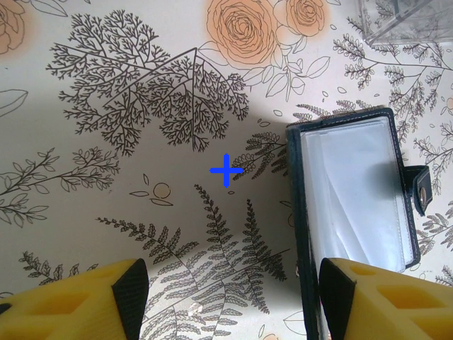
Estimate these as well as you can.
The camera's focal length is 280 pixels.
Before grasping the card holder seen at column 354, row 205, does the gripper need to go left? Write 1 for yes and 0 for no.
0
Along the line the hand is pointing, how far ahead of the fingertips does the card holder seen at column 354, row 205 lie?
2.4 inches.
